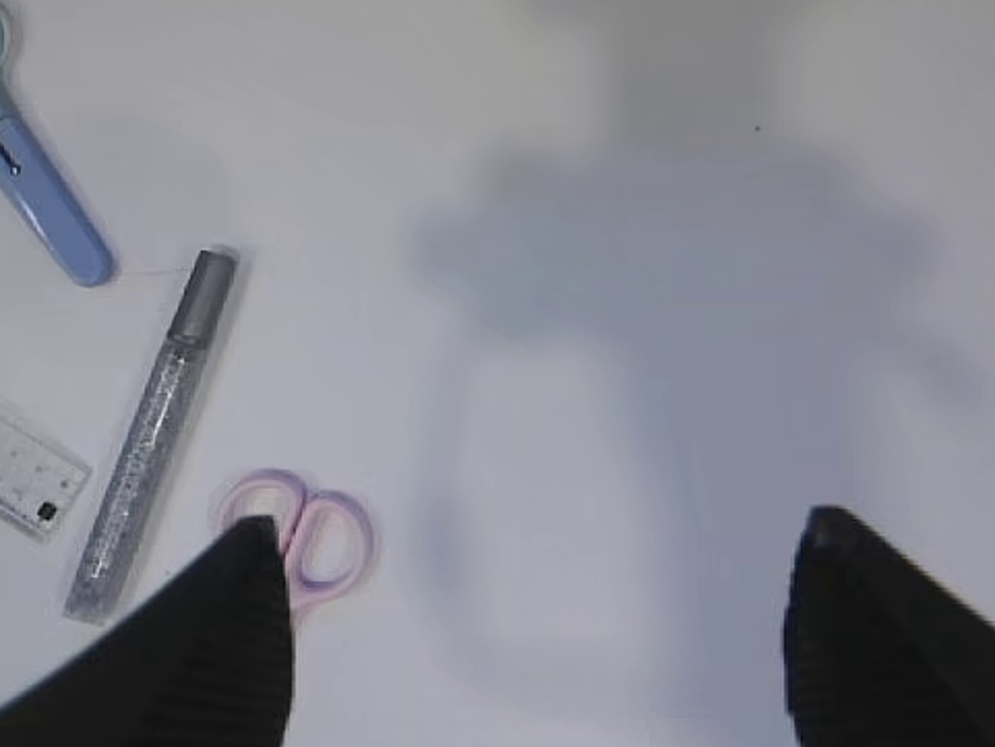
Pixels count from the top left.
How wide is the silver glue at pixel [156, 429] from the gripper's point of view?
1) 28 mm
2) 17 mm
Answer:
2
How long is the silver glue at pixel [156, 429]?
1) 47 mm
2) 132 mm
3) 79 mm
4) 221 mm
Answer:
2
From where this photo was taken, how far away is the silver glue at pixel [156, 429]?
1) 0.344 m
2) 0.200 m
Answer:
1
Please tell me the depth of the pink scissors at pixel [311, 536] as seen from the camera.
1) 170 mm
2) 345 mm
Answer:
2
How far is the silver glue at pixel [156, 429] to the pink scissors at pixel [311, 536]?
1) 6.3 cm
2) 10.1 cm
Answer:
1
